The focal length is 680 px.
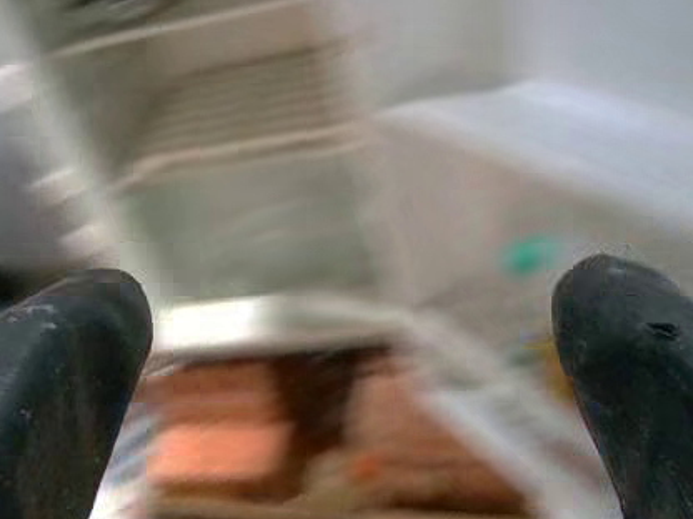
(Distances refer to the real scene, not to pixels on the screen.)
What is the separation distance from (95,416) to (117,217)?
0.819m

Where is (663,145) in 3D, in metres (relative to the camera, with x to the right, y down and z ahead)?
(0.185, -0.067, 0.402)

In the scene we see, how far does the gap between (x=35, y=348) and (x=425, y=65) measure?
0.486 meters

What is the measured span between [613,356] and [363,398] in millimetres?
807

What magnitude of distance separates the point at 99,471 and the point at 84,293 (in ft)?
0.075

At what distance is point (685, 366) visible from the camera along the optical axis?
70mm

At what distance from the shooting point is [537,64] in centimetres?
47.5

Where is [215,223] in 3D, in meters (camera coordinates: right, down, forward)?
(-0.176, -0.048, 0.900)

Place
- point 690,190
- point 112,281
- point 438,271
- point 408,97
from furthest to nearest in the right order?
point 438,271 > point 408,97 > point 690,190 > point 112,281

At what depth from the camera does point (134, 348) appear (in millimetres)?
94

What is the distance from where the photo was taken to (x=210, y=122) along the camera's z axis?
2.879 feet

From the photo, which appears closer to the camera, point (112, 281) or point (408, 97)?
point (112, 281)

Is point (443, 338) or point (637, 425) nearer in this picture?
point (637, 425)

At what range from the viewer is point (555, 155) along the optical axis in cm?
42.8

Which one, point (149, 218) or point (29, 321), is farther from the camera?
point (149, 218)

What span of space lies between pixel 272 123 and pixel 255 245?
6.78 inches

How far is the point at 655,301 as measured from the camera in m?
0.082

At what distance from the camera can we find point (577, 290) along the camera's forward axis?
9.7 centimetres

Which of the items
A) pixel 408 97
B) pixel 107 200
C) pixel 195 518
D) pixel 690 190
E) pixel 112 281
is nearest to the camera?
pixel 112 281

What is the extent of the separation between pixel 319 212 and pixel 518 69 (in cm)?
42.9

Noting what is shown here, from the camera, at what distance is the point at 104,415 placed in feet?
0.275

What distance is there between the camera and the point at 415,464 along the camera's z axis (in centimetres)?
85.5

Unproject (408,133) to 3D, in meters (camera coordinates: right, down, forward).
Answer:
(0.049, -0.099, 0.537)
